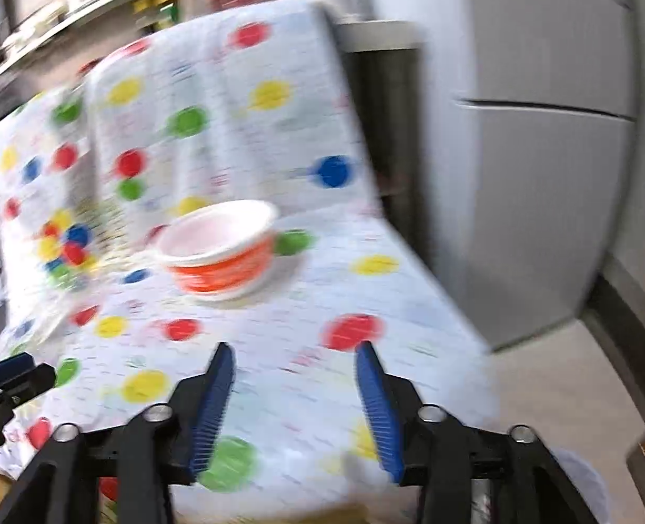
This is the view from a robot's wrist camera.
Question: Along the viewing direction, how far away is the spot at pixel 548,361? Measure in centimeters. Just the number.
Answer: 68.3

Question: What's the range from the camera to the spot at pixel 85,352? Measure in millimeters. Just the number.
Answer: 287

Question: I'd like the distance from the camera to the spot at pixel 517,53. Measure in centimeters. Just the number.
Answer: 33.9

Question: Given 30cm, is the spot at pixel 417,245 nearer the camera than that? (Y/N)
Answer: N

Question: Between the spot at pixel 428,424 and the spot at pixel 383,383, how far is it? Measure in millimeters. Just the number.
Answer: 24

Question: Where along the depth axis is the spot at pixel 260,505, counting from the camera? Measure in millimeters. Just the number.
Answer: 177

